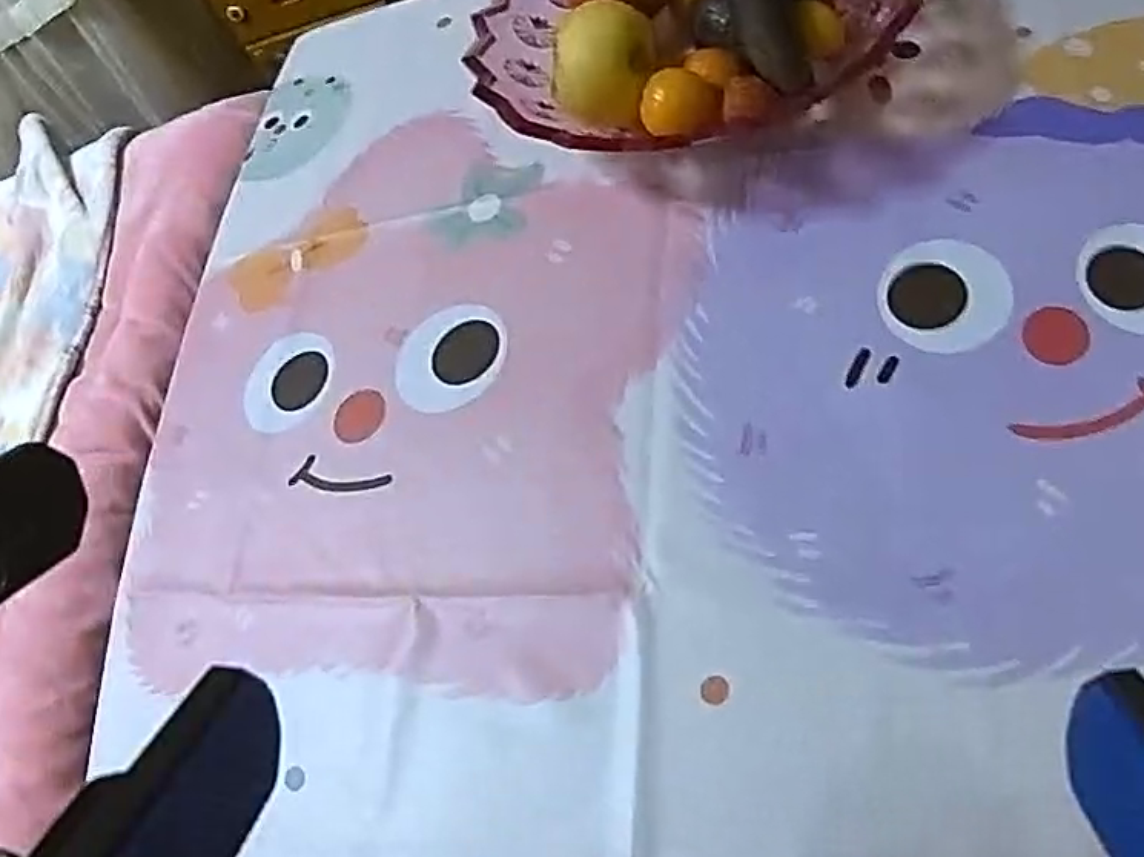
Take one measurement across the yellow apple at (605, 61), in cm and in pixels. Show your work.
Real span ≈ 5.6 cm
Edges: (552, 60), (654, 63)
Span in pixels = sqrt((654 - 552)^2 + (63 - 60)^2) = 102 px
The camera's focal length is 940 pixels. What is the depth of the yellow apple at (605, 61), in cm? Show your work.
Distance = focal length * real span / span in pixels = 940 * 5.6 / 102 = 51.6 cm
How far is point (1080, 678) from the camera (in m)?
0.347
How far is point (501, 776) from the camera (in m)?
0.390
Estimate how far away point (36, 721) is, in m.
0.627
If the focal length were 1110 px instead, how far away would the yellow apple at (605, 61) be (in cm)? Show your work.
Distance = focal length * real span / span in pixels = 1110 * 5.6 / 102 = 60.9 cm
